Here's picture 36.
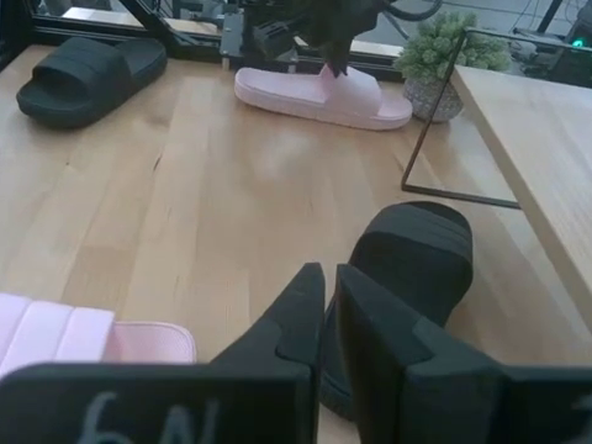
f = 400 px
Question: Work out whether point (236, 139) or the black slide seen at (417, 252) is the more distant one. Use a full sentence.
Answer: Between point (236, 139) and the black slide seen at (417, 252), the greater distance from the camera belongs to point (236, 139).

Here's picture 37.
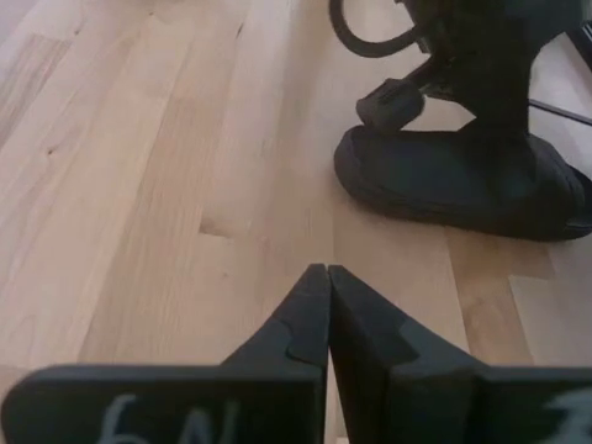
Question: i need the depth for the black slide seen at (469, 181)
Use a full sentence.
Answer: The z-distance from the camera to the black slide seen at (469, 181) is 0.314 meters.

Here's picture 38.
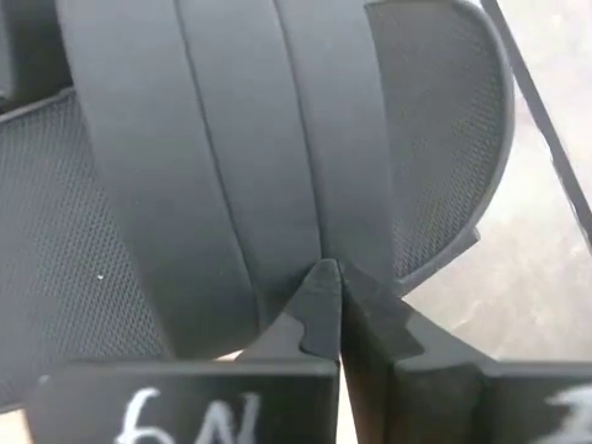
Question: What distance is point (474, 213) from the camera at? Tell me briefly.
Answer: The image puts point (474, 213) at a depth of 0.135 meters.

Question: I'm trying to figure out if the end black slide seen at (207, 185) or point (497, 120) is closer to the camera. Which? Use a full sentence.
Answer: Depth-wise, of the end black slide seen at (207, 185) and point (497, 120), the nearer is the end black slide seen at (207, 185).

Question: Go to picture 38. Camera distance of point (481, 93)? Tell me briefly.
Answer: Looking through the camera, point (481, 93) is about 0.137 meters away.

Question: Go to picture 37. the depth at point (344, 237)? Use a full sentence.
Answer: The estimated depth of point (344, 237) from the camera is 0.295 meters.

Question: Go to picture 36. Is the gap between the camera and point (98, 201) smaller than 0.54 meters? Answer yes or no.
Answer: yes

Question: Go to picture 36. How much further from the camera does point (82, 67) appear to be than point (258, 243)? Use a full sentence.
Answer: The camera's distance to point (82, 67) is greater than its distance to point (258, 243) by 0.082 meters.

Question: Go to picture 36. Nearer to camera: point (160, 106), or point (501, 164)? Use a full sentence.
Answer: Weighing point (160, 106) against point (501, 164) for camera distance, the nearer is point (501, 164).

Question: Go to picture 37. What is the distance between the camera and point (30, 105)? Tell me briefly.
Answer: The image puts point (30, 105) at a depth of 0.297 meters.

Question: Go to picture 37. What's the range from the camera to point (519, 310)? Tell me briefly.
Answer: The z-distance from the camera to point (519, 310) is 0.295 meters.

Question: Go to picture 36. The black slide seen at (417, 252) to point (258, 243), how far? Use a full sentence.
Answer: The distance separating the black slide seen at (417, 252) and point (258, 243) is roughly 0.142 meters.

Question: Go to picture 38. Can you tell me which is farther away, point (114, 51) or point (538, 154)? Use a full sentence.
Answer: Between point (114, 51) and point (538, 154), the object deeper in the scene is point (538, 154).

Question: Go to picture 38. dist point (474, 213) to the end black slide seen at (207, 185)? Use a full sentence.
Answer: In the real scene, point (474, 213) and the end black slide seen at (207, 185) are separated by 0.089 meters, point to point.

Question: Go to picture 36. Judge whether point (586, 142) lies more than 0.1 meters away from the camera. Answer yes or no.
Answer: yes

